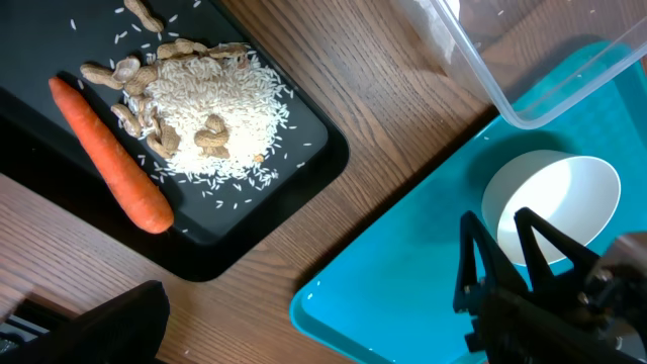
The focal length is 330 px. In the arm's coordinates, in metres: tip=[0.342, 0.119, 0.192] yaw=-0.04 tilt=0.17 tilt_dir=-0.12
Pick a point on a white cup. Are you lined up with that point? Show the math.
White cup: pixel (560, 183)
Going straight down, the gripper lands at: (285, 116)
Gap right in the picture: about 0.262 m
Gap up in the picture: about -0.069 m
Picture right, in the arm's axes = (cos(yaw), sin(yaw)) = (cos(-0.04), sin(-0.04)) = (0.999, -0.040)
Picture up, in the arm's axes = (-sin(yaw), cos(yaw)) = (0.040, 0.999)
Move = gap right * picture right + gap up * picture up = 0.262 * (0.999, -0.040) + (-0.069) * (0.040, 0.999) = (0.259, -0.079) m
New position = tip + move = (0.342, 0.119) + (0.259, -0.079) = (0.601, 0.040) m
Length of the move = sqrt(0.259^2 + (-0.079)^2) = 0.271 m
Lined up (within 0.02 m)? 0.271 >= 0.02, so no
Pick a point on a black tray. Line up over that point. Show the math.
Black tray: pixel (212, 236)
Going straight down, the gripper lands at: (285, 116)
Gap right in the picture: about -0.075 m
Gap up in the picture: about -0.117 m
Picture right, in the arm's axes = (cos(yaw), sin(yaw)) = (cos(-0.04), sin(-0.04)) = (0.999, -0.040)
Picture up, in the arm's axes = (-sin(yaw), cos(yaw)) = (0.040, 0.999)
Move = gap right * picture right + gap up * picture up = -0.075 * (0.999, -0.040) + (-0.117) * (0.040, 0.999) = (-0.080, -0.114) m
New position = tip + move = (0.342, 0.119) + (-0.080, -0.114) = (0.262, 0.005) m
Length of the move = sqrt((-0.080)^2 + (-0.114)^2) = 0.139 m
Lined up before the move (within 0.02 m)? 0.139 >= 0.02, so no
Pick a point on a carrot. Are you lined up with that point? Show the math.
Carrot: pixel (143, 201)
Going straight down, the gripper lands at: (285, 116)
Gap right in the picture: about -0.117 m
Gap up in the picture: about -0.059 m
Picture right, in the arm's axes = (cos(yaw), sin(yaw)) = (cos(-0.04), sin(-0.04)) = (0.999, -0.040)
Picture up, in the arm's axes = (-sin(yaw), cos(yaw)) = (0.040, 0.999)
Move = gap right * picture right + gap up * picture up = -0.117 * (0.999, -0.040) + (-0.059) * (0.040, 0.999) = (-0.119, -0.054) m
New position = tip + move = (0.342, 0.119) + (-0.119, -0.054) = (0.223, 0.065) m
Length of the move = sqrt((-0.119)^2 + (-0.054)^2) = 0.131 m
Lined up (within 0.02 m)? 0.131 >= 0.02, so no
